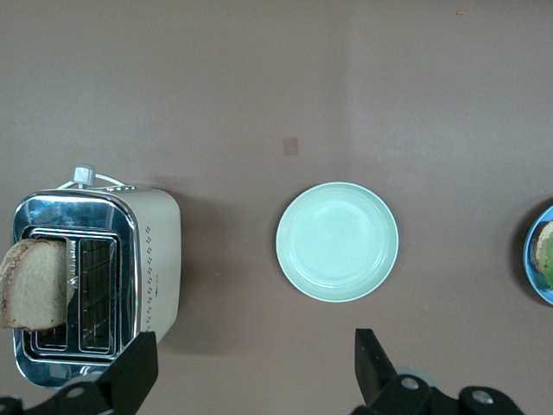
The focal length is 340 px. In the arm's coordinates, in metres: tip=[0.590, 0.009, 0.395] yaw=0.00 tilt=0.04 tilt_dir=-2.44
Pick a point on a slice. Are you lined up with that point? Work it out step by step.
Slice: pixel (33, 268)
Spot straight below the gripper: (279, 223)
Offset right in the image ≈ -0.265 m
Offset up in the image ≈ -0.017 m
Image right, in the arm's axes = (cos(yaw), sin(yaw)) = (cos(0.00), sin(0.00)) = (1.000, 0.000)
Image up, in the arm's axes = (-sin(yaw), cos(yaw)) = (0.000, 1.000)
Move = offset right * image right + offset up * image up = -0.265 * (1.000, 0.000) + (-0.017) * (0.000, 1.000) = (-0.265, -0.017) m
Target = tip + move = (0.590, 0.009) + (-0.265, -0.017) = (0.325, -0.008) m
Length of the move = sqrt((-0.265)^2 + (-0.017)^2) = 0.266 m
Lined up (within 0.02 m)? 0.266 >= 0.02, so no
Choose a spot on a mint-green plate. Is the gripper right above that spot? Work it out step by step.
Mint-green plate: pixel (337, 233)
Spot straight below the gripper: (279, 223)
Offset right in the image ≈ 0.095 m
Offset up in the image ≈ -0.021 m
Image right, in the arm's axes = (cos(yaw), sin(yaw)) = (cos(0.00), sin(0.00)) = (1.000, 0.000)
Image up, in the arm's axes = (-sin(yaw), cos(yaw)) = (0.000, 1.000)
Move = offset right * image right + offset up * image up = 0.095 * (1.000, 0.000) + (-0.021) * (0.000, 1.000) = (0.095, -0.021) m
Target = tip + move = (0.590, 0.009) + (0.095, -0.021) = (0.685, -0.012) m
Length of the move = sqrt(0.095^2 + (-0.021)^2) = 0.097 m
Lined up (within 0.02 m)? 0.097 >= 0.02, so no
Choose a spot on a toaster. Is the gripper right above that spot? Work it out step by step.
Toaster: pixel (119, 229)
Spot straight below the gripper: (279, 223)
Offset right in the image ≈ -0.180 m
Offset up in the image ≈ 0.020 m
Image right, in the arm's axes = (cos(yaw), sin(yaw)) = (cos(0.00), sin(0.00)) = (1.000, 0.000)
Image up, in the arm's axes = (-sin(yaw), cos(yaw)) = (0.000, 1.000)
Move = offset right * image right + offset up * image up = -0.180 * (1.000, 0.000) + 0.020 * (0.000, 1.000) = (-0.180, 0.020) m
Target = tip + move = (0.590, 0.009) + (-0.180, 0.020) = (0.410, 0.029) m
Length of the move = sqrt((-0.180)^2 + 0.020^2) = 0.181 m
Lined up (within 0.02 m)? 0.181 >= 0.02, so no
